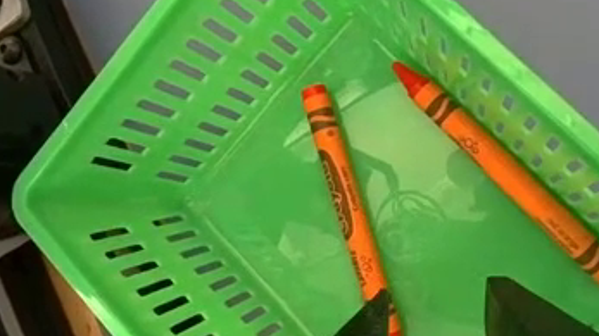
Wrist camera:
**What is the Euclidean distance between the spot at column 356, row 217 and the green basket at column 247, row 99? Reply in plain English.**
About 2.0 in, straight-line.

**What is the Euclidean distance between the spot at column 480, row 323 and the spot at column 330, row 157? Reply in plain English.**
About 2.7 in, straight-line.

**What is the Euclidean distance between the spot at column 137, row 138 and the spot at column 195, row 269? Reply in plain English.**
About 1.7 in, straight-line.

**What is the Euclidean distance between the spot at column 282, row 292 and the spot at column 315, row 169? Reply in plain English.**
About 1.7 in, straight-line.

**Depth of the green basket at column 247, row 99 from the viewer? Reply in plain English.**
I'd say 7.3 in.

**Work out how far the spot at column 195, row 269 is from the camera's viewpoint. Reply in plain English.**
I'd estimate 7.0 in.

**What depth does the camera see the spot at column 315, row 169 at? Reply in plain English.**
Depth: 7.3 in.

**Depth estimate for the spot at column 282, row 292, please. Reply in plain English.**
Maybe 7.4 in.

